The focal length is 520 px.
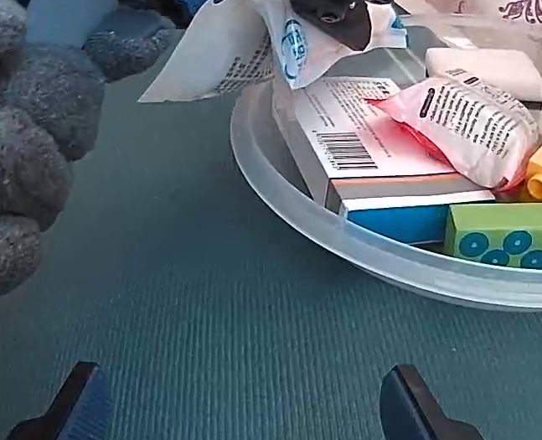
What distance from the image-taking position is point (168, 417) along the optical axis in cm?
15.3

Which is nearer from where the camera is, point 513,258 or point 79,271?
point 513,258

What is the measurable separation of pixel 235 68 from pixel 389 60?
144mm

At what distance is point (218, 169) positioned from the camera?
10.04 inches

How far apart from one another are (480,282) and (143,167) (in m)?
0.187

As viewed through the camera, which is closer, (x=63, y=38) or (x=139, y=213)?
(x=63, y=38)

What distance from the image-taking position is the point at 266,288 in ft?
0.626

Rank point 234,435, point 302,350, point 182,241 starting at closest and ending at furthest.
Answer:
point 234,435
point 302,350
point 182,241

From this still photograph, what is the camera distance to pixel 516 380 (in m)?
0.147

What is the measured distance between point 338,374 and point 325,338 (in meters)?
0.015

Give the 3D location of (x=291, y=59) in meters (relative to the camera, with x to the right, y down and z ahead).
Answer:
(0.008, -0.055, 0.172)

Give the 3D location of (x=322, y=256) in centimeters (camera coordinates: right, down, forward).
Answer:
(2.0, 1.4, 20.1)

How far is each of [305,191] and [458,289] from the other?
0.080 meters

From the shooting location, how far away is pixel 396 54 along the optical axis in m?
0.292

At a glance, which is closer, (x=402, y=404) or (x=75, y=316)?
(x=402, y=404)

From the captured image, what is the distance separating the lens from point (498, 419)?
13.7 centimetres

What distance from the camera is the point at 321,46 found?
0.178 metres

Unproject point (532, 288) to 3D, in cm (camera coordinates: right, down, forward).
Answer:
(7.3, 1.8, 12.9)

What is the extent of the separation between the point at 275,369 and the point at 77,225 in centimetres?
12.6

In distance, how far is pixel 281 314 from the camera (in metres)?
0.181

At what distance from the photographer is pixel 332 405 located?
150mm

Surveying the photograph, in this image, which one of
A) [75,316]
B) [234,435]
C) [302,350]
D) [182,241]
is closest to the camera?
[234,435]

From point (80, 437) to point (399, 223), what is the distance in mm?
123
